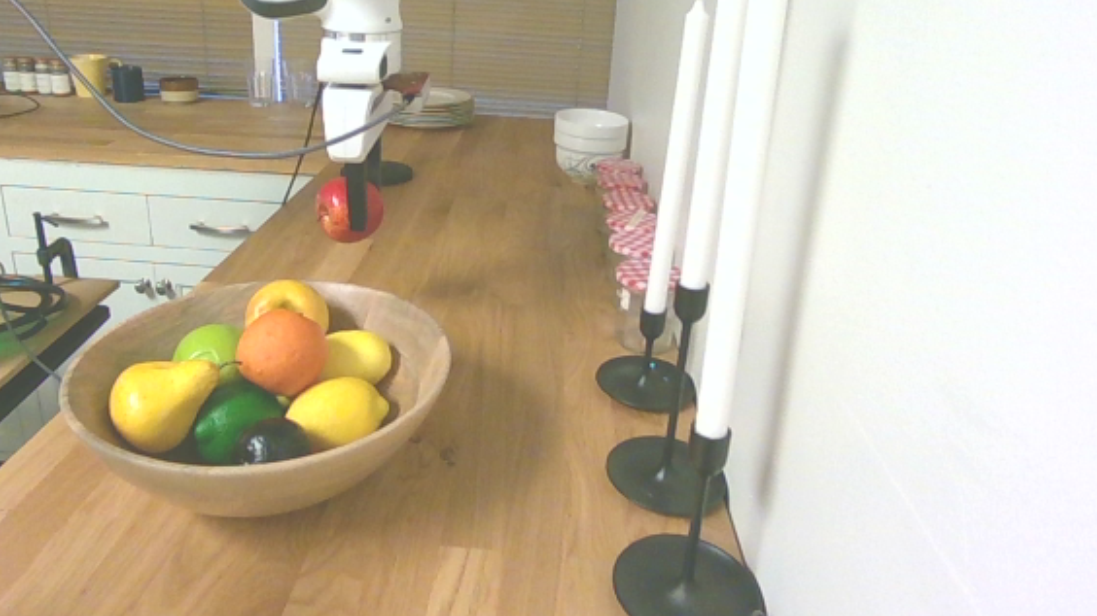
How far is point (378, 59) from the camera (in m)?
0.774
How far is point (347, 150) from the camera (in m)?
0.772
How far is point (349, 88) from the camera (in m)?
0.766
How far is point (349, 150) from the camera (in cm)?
77.1
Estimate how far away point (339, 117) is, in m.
0.763
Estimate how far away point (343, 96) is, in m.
0.762
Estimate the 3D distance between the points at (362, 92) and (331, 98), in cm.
3.1
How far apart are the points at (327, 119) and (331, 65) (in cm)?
5.4
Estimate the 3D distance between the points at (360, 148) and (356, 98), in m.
0.051
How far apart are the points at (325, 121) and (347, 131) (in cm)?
2.3
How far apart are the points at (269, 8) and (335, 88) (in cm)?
11.1
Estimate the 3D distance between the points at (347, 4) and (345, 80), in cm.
8.4
